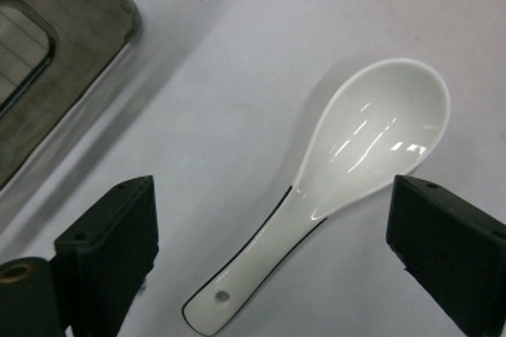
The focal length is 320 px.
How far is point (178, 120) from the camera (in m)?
0.141
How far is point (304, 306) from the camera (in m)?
0.132
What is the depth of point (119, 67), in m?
0.143
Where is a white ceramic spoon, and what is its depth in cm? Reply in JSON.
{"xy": [370, 132], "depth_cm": 13.0}
